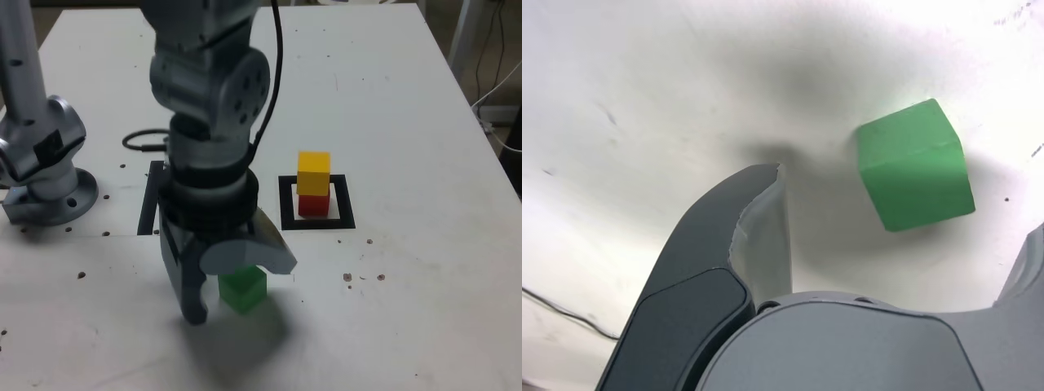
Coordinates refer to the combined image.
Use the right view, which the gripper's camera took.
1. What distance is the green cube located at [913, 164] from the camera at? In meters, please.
Approximately 0.126 m
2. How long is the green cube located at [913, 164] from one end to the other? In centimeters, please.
Approximately 5.4 cm
